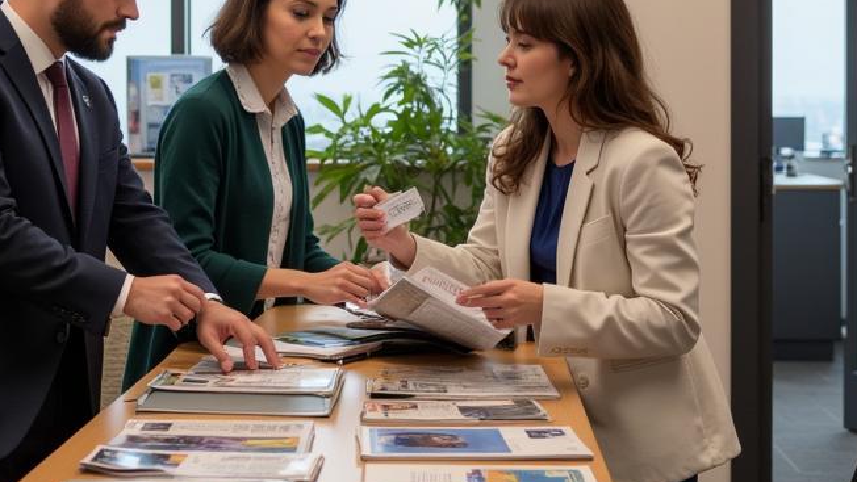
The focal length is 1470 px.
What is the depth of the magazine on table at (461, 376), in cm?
228.1
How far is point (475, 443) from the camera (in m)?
1.87
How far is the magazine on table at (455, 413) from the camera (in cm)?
206.2
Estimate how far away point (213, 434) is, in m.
1.90
